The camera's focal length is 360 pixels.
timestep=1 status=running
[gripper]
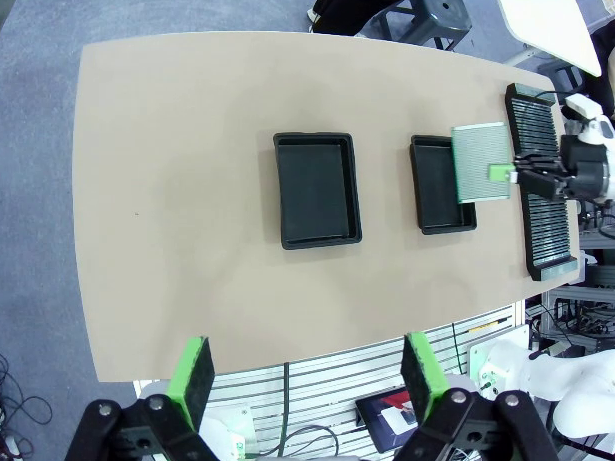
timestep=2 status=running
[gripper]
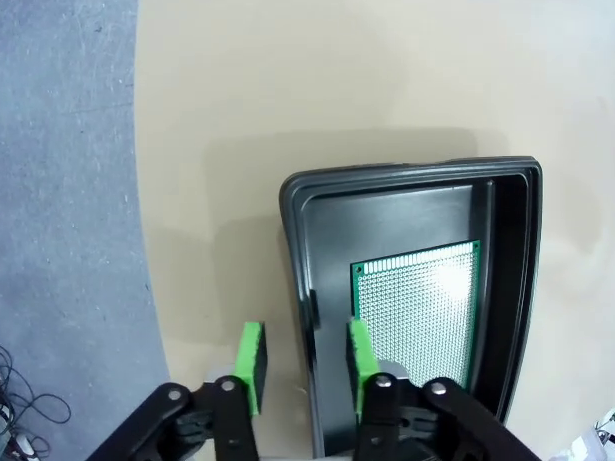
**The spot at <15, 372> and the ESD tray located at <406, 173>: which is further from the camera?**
spot at <15, 372>

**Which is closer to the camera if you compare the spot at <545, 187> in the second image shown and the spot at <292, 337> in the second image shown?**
spot at <292, 337> in the second image shown

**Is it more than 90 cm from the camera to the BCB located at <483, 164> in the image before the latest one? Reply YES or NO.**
NO

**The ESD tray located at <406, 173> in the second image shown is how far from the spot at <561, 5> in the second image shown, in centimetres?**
21.2

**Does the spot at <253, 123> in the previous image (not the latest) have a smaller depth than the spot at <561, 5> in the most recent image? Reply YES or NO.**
NO

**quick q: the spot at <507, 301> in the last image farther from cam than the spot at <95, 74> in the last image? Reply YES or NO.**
NO

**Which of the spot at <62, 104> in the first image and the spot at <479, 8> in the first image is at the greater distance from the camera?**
spot at <479, 8> in the first image

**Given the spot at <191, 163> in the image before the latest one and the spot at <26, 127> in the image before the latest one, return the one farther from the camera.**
spot at <26, 127> in the image before the latest one

